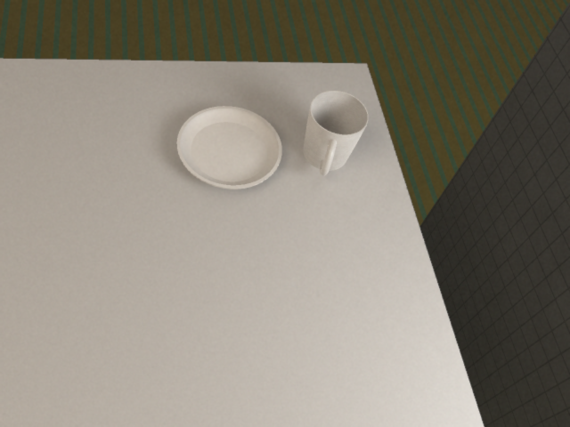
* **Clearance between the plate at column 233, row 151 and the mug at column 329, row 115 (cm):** 3.0 centimeters
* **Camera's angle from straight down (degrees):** 35 degrees
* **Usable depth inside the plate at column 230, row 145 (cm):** 1.1 centimeters
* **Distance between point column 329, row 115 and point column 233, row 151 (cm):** 13.4 centimeters
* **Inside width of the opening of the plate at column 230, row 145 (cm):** 12.4 centimeters
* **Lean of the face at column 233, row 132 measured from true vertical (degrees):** 90 degrees
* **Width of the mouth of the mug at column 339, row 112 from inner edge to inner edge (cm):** 7.0 centimeters
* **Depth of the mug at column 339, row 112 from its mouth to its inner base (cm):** 7.0 centimeters
